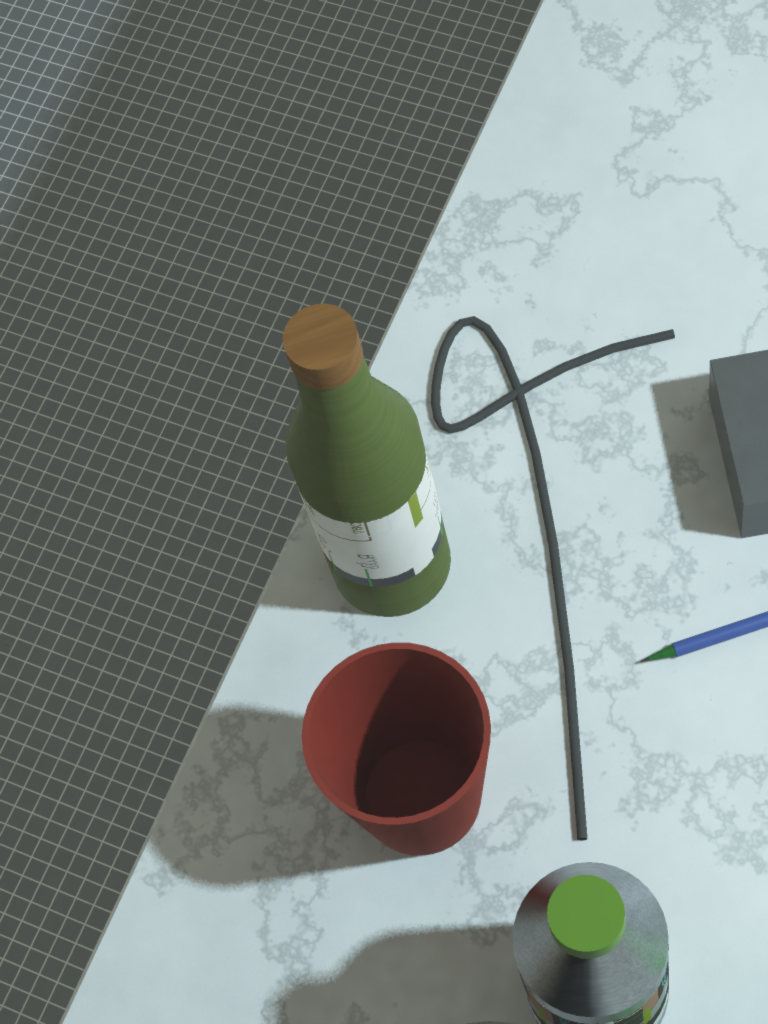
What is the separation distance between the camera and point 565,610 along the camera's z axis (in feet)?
3.296

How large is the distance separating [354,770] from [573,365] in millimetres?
245

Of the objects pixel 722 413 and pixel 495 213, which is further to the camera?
pixel 495 213

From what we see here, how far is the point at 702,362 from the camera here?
105.5 cm

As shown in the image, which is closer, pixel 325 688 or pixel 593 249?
pixel 325 688

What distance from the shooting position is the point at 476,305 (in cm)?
108.5

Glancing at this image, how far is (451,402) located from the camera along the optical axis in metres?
1.063

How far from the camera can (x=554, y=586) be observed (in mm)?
1011

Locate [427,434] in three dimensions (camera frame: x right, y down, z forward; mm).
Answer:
(22, -40, 1058)

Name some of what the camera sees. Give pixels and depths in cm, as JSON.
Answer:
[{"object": "bottle", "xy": [362, 470], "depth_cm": 88.1}]

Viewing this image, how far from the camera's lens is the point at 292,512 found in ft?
6.075

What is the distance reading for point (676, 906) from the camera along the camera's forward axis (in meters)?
0.943

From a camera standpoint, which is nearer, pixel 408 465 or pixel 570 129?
pixel 408 465

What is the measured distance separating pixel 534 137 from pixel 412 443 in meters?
0.295

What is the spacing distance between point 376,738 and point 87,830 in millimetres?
839

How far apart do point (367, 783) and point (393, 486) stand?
0.541 feet

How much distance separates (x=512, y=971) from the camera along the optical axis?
94.0 cm

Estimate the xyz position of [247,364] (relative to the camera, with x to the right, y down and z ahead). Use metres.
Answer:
(-0.127, -0.137, 1.920)
